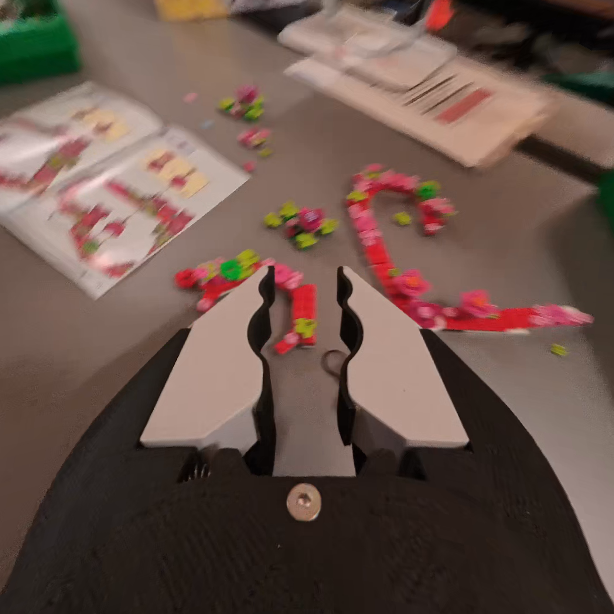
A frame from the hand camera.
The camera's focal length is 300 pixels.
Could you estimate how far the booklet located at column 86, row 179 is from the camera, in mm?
263mm
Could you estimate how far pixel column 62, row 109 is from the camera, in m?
0.306m
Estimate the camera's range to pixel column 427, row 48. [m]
0.432m
